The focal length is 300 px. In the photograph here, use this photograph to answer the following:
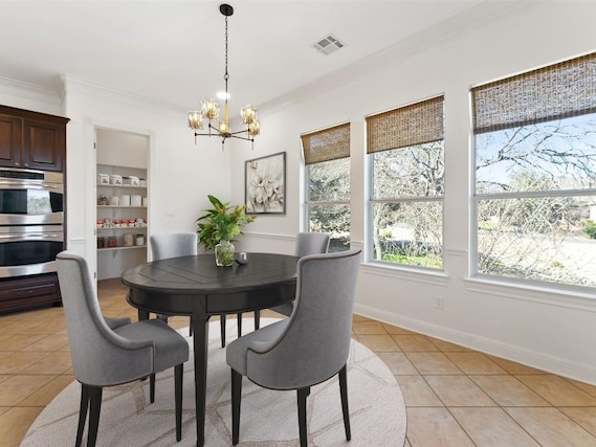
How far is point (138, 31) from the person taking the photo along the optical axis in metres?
2.87

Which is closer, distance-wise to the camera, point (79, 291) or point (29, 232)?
point (79, 291)

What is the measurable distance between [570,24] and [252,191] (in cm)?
408

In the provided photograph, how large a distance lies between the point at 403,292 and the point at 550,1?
268cm

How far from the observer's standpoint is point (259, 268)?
6.88 feet

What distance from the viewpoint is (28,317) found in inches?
136

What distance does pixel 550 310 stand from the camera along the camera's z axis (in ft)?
7.60

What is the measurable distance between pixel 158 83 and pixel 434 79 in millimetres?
3366

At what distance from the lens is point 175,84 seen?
4025mm

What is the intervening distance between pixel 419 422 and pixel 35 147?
15.6 feet

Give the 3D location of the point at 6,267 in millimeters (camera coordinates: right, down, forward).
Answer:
(-3356, 507, 3453)

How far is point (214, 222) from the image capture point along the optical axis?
2.15m

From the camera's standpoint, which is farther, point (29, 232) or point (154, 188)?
point (154, 188)

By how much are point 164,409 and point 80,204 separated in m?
3.26

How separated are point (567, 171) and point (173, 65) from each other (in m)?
3.98

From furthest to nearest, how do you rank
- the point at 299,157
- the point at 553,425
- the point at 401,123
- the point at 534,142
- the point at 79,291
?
the point at 299,157
the point at 401,123
the point at 534,142
the point at 553,425
the point at 79,291

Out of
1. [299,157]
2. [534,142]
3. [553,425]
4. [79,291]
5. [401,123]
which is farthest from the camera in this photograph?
[299,157]

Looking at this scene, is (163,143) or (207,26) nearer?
(207,26)

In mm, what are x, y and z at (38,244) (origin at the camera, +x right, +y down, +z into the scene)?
(-3150, 254, 3636)

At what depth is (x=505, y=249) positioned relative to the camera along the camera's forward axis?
8.66ft

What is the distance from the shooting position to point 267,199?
190 inches

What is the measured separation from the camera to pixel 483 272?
275cm

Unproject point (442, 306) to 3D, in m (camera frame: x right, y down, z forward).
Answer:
(1.38, 0.79, 2.91)
